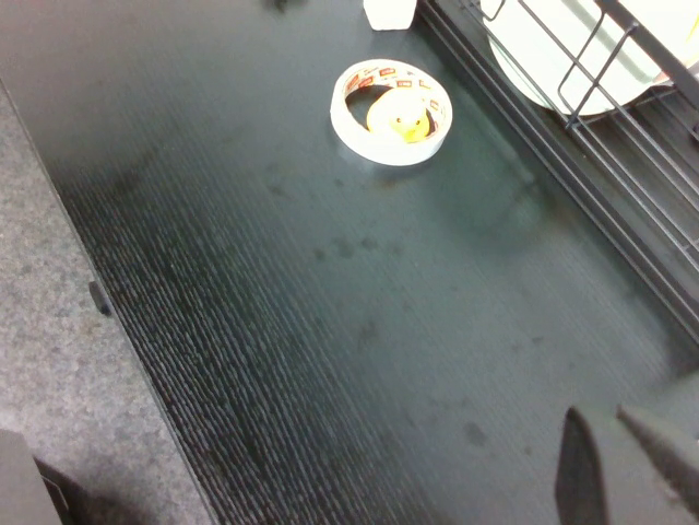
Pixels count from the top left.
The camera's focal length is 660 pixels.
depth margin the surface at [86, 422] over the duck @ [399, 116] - 0.629 m.
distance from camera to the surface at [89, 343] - 1.199 m.
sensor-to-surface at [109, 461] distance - 1.108 m.
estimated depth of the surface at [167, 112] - 0.484 m.
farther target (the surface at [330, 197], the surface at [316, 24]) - The surface at [316, 24].
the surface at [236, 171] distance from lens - 0.471 m.
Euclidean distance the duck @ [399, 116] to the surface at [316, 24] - 0.130 m.
